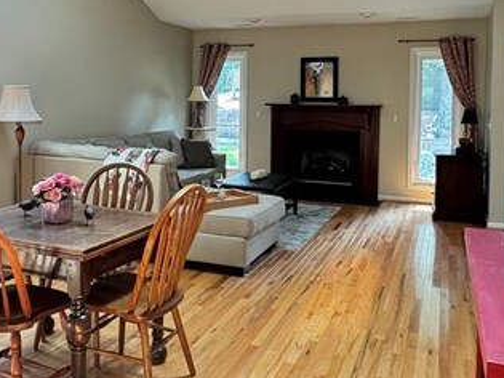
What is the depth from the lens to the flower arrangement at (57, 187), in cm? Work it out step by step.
Edge pixels: (32, 192), (82, 182)
Actual size parallel to the image plane ~ 24.8 cm
Apparent size = sqrt((82 - 32)**2 + (192 - 182)**2) = 51 px
Focal length ~ 530 px
Distance = focal length * actual size / apparent size = 530 * 24.8 / 51 = 257.7 cm
